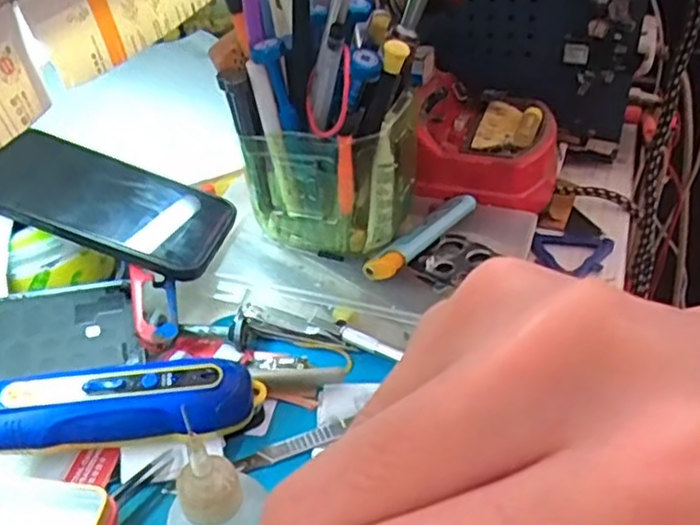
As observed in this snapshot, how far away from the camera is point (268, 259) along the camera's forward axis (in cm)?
42.2

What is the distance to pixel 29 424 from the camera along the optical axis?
0.286 m

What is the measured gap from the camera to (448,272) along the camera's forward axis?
0.364 metres

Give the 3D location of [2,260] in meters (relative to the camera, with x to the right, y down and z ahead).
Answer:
(-0.189, -0.001, 0.364)

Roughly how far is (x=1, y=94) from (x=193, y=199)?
0.505 ft

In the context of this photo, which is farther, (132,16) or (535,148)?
(535,148)

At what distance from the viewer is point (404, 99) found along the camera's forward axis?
364mm

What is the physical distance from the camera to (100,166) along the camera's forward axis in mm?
411

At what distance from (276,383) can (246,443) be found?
0.119 ft

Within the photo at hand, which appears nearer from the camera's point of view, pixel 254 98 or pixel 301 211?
pixel 254 98

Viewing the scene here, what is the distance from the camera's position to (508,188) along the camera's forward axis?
41.2 centimetres

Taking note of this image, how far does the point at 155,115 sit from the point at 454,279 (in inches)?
13.07

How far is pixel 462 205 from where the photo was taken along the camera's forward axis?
392 mm

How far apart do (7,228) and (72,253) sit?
3.6 cm

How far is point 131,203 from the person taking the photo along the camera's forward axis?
39.1cm

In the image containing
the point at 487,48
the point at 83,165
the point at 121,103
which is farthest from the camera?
the point at 121,103

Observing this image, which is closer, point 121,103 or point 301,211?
point 301,211

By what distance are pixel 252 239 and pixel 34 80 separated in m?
0.175

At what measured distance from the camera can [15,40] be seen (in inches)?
10.75

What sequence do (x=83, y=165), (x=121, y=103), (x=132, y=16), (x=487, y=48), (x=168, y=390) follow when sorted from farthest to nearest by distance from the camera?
(x=121, y=103) > (x=487, y=48) > (x=83, y=165) > (x=132, y=16) > (x=168, y=390)

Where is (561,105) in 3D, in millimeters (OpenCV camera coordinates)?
(148, -110, 479)

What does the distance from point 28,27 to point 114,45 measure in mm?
50

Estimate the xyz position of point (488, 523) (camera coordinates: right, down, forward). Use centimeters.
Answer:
(1.8, 3.4, 8.9)
